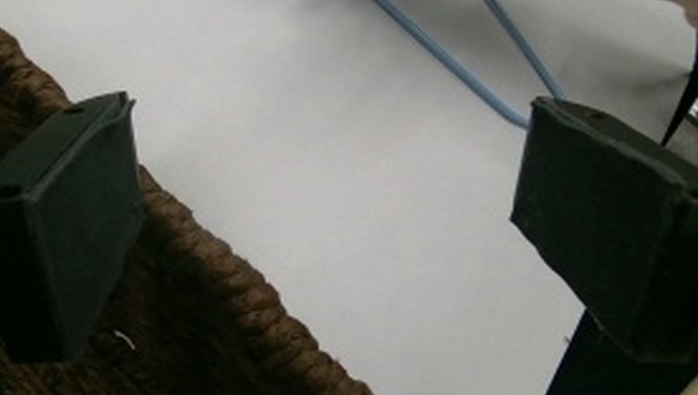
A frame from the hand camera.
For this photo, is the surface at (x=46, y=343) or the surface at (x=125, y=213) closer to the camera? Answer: The surface at (x=46, y=343).
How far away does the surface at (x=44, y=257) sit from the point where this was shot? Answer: Around 70 mm.
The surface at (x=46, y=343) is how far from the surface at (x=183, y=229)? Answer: Around 33 mm.
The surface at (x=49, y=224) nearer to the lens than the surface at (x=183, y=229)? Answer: Yep.
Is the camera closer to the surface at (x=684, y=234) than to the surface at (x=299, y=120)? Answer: Yep.
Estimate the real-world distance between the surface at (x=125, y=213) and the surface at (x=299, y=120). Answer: Around 188 mm.
